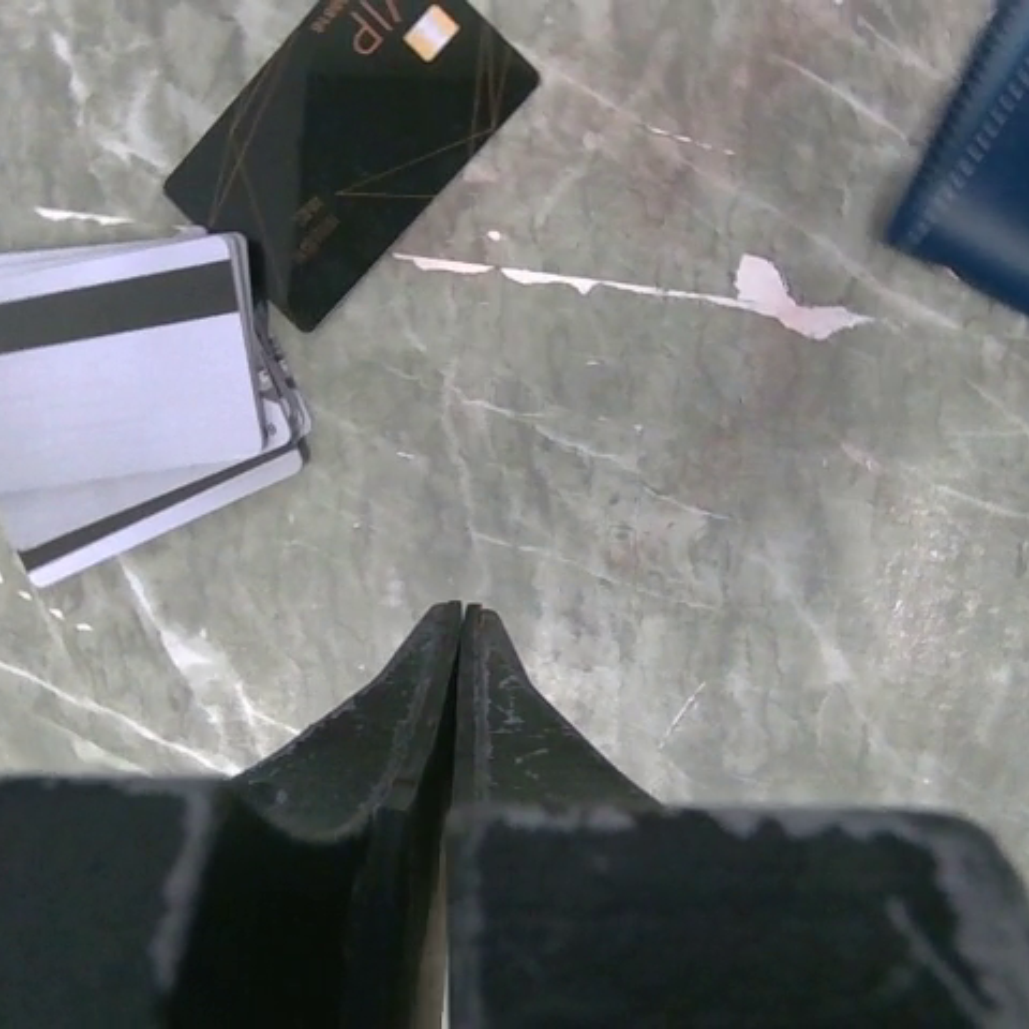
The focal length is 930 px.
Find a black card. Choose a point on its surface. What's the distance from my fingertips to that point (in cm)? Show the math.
Where the fingertips would meet: at (465, 629), depth ≈ 14.9 cm
Black card: at (389, 86), depth ≈ 22.5 cm
Ahead = object depth - fingertip depth = 22.5 - 14.9 = 7.6 cm
Right of the fingertips ≈ -2.2 cm
Down from the fingertips ≈ -12.3 cm
Distance = sqrt(ahead^2 + right^2 + down^2) = sqrt(7.6^2 + (-2.2)^2 + (-12.3)^2) = 14.6 cm
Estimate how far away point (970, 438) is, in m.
0.219
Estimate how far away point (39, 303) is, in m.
0.233
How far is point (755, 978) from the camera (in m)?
0.030
